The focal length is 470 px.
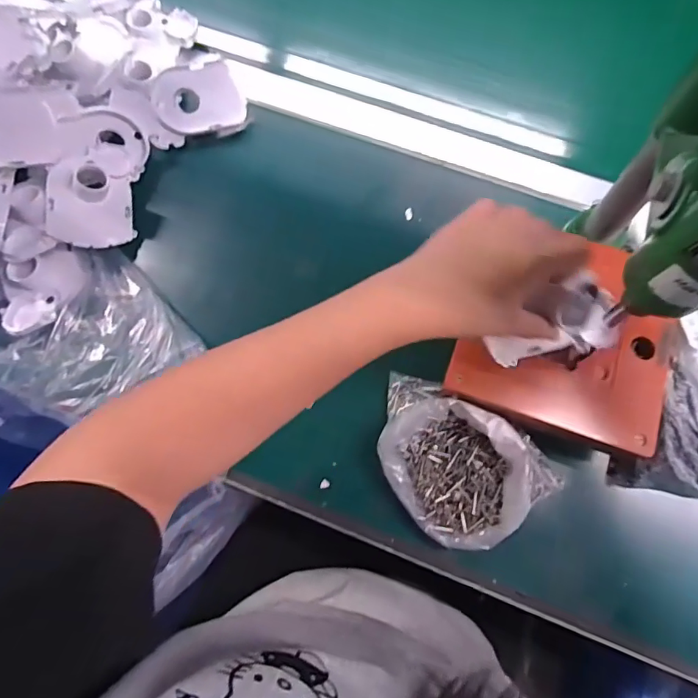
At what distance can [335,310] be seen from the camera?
28.7 centimetres

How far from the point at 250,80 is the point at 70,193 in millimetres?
201

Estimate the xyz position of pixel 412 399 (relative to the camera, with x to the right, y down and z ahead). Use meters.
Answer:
(0.052, 0.038, 0.378)

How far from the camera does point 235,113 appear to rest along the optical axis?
1.584 feet

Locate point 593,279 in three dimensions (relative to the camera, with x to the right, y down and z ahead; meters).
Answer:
(0.174, -0.050, 0.314)

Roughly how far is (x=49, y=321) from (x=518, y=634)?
604 millimetres

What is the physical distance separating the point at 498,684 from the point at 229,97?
53.3 centimetres

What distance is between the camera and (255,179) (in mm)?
490

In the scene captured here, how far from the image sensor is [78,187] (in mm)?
442

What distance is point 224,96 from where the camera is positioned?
47.3cm

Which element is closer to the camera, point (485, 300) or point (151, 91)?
point (485, 300)

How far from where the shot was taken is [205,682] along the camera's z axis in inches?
10.01

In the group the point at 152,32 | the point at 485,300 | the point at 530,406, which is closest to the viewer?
the point at 485,300

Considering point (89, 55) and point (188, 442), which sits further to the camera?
point (89, 55)

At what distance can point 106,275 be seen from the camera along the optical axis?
0.453 meters

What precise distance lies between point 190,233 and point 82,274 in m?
0.098

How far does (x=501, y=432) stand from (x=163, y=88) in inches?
17.49

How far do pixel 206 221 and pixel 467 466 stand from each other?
339 millimetres

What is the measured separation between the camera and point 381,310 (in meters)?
0.280

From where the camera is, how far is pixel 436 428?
373mm

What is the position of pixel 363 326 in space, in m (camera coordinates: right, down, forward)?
(0.010, -0.015, 0.284)

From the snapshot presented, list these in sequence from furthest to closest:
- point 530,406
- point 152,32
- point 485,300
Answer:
point 152,32 > point 530,406 > point 485,300
